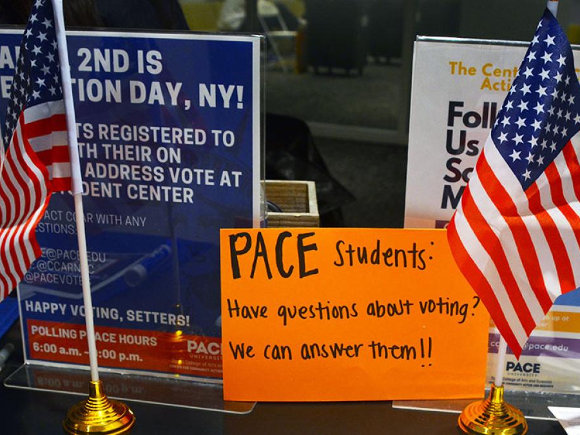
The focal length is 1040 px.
pixel (564, 171) camera distance: 73 cm
the orange handwritten sign z-depth: 80 cm
the clear acrylic sign holder at (146, 212)–pixel (428, 194) distance: 22 cm
distance camera to the clear acrylic sign holder at (146, 212): 80 cm
